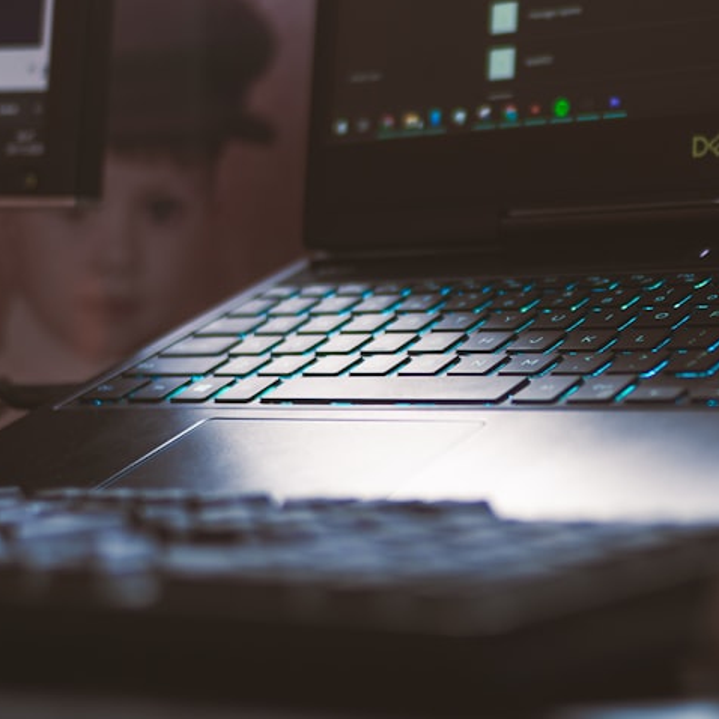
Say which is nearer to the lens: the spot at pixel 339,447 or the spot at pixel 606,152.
spot at pixel 339,447
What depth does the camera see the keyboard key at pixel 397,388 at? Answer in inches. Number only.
31.5
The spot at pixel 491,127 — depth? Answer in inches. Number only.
36.9
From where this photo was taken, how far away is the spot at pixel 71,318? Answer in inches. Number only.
47.8
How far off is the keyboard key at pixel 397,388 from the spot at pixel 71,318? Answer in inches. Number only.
18.1
